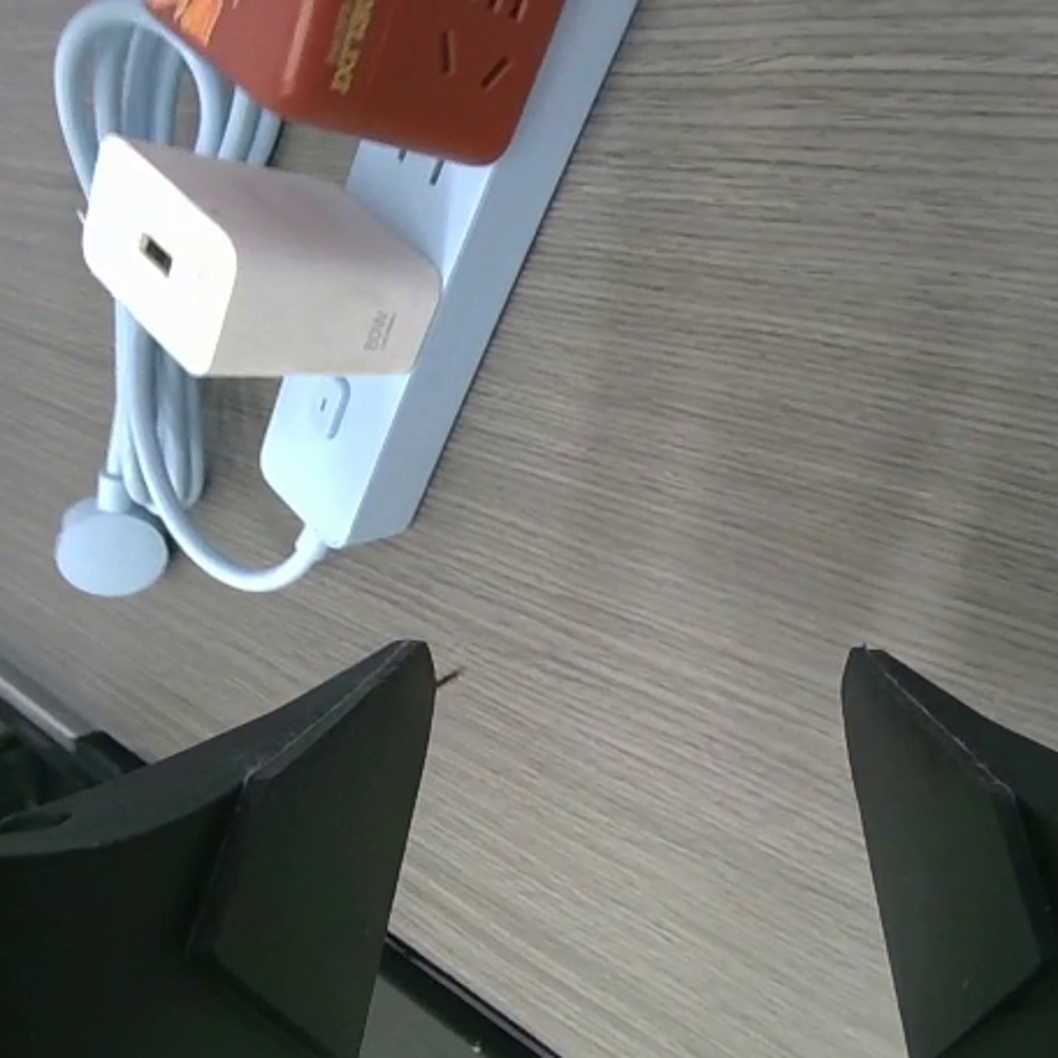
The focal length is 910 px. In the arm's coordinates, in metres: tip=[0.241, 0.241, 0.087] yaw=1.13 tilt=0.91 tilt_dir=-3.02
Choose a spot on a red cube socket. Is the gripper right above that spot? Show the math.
Red cube socket: pixel (418, 75)
Spot straight below the gripper: (816, 597)
Gap right in the image ≈ -0.054 m
Gap up in the image ≈ 0.104 m
Image right, in the arm's axes = (cos(yaw), sin(yaw)) = (cos(1.13), sin(1.13)) = (0.427, 0.904)
Image up, in the arm's axes = (-sin(yaw), cos(yaw)) = (-0.904, 0.427)
Move = gap right × image right + gap up × image up = -0.054 × (0.427, 0.904) + 0.104 × (-0.904, 0.427) = (-0.117, -0.004) m
Goal = tip + move = (0.241, 0.241) + (-0.117, -0.004) = (0.124, 0.237) m
Distance to move = √((-0.117)² + (-0.004)²) = 0.117 m
Lined up (within 0.02 m)? 0.117 ≥ 0.02, so no
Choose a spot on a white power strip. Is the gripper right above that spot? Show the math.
White power strip: pixel (351, 453)
Spot straight below the gripper: (816, 597)
Gap right in the image ≈ -0.124 m
Gap up in the image ≈ 0.031 m
Image right, in the arm's axes = (cos(yaw), sin(yaw)) = (cos(1.13), sin(1.13)) = (0.427, 0.904)
Image up, in the arm's axes = (-sin(yaw), cos(yaw)) = (-0.904, 0.427)
Move = gap right × image right + gap up × image up = -0.124 × (0.427, 0.904) + 0.031 × (-0.904, 0.427) = (-0.081, -0.099) m
Goal = tip + move = (0.241, 0.241) + (-0.081, -0.099) = (0.160, 0.142) m
Distance to move = √((-0.081)² + (-0.099)²) = 0.128 m
Lined up (within 0.02 m)? 0.128 ≥ 0.02, so no
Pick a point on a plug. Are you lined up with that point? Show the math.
Plug: pixel (258, 272)
Spot straight below the gripper: (816, 597)
Gap right in the image ≈ -0.086 m
Gap up in the image ≈ 0.069 m
Image right, in the arm's axes = (cos(yaw), sin(yaw)) = (cos(1.13), sin(1.13)) = (0.427, 0.904)
Image up, in the arm's axes = (-sin(yaw), cos(yaw)) = (-0.904, 0.427)
Move = gap right × image right + gap up × image up = -0.086 × (0.427, 0.904) + 0.069 × (-0.904, 0.427) = (-0.099, -0.048) m
Goal = tip + move = (0.241, 0.241) + (-0.099, -0.048) = (0.142, 0.193) m
Distance to move = √((-0.099)² + (-0.048)²) = 0.110 m
Lined up (within 0.02 m)? 0.110 ≥ 0.02, so no
